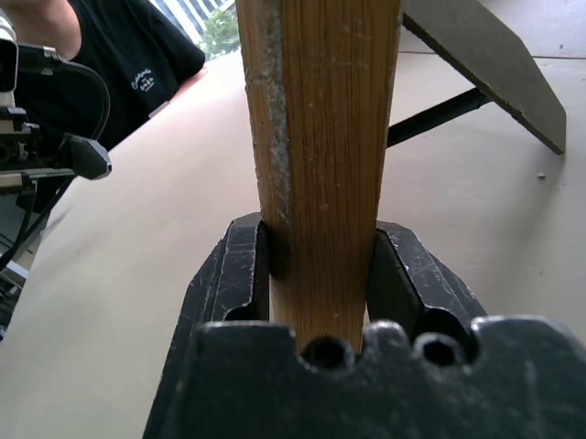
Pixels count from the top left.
- Tell me how much more distant pixel x=24, y=320 is than pixel x=173, y=355.
A) 26.7 centimeters
B) 41.7 centimeters
- A)
- Along the camera's optical axis, how much farther is pixel x=548, y=299 than pixel x=386, y=241?
A) 3.8 centimeters
B) 6.2 centimeters
- A)
- i need the depth for pixel x=537, y=381
A) 19.6 centimeters
B) 2.8 centimeters
C) 10.3 centimeters
D) 5.4 centimeters
- D)
- What's the distance from my viewpoint to pixel x=492, y=339?
A) 3.3 centimeters
B) 6.0 centimeters
- B)
- Camera distance of pixel x=330, y=34?
A) 23.2 centimeters
B) 12.5 centimeters
C) 43.1 centimeters
D) 6.7 centimeters
- D)
